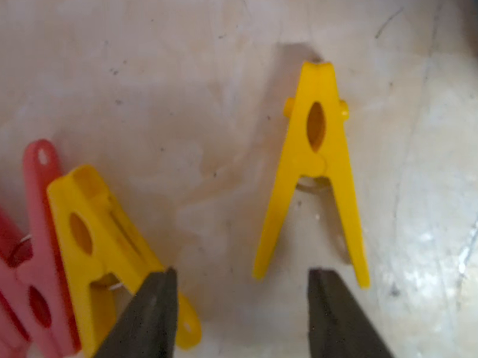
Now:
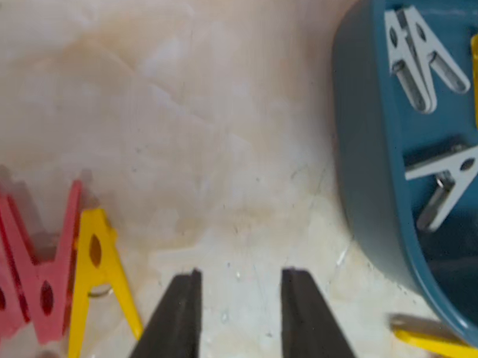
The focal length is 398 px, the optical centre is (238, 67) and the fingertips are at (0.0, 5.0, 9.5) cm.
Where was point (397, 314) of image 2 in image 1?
out of view
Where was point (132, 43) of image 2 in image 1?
out of view
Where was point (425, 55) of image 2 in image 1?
out of view
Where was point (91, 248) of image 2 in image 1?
[74, 231]
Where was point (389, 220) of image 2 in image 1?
out of view
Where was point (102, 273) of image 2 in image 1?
[99, 260]
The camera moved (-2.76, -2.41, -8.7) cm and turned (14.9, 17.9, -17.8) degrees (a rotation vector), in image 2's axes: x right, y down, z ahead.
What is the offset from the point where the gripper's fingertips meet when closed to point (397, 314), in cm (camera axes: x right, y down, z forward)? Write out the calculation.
Same point in image 1: out of view, so can't triangulate
Depth by eye ≈ 19.8 cm
Right of the camera ≈ 7.9 cm
Down from the camera ≈ 11.5 cm
From the fingertips = (right, down, depth) − fingertips = (7.9, 11.5, 19.8) − (0.0, 5.0, 9.5) = (7.9, 6.5, 10.3) cm
Between the fingers? no
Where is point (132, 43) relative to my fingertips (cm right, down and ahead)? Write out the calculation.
Same point in image 1: out of view, so can't triangulate
Depth by eye ≈ 19.8 cm
Right of the camera = (x − centre x) × depth / focal length = (132 − 238) × 19.8 / 398 = -5.3 cm
Down from the camera = (y − centre y) × depth / focal length = (43 − 67) × 19.8 / 398 = -1.2 cm
From the fingertips = (right, down, depth) − fingertips = (-5.3, -1.2, 19.8) − (0.0, 5.0, 9.5) = (-5.3, -6.2, 10.3) cm
Between the fingers? no
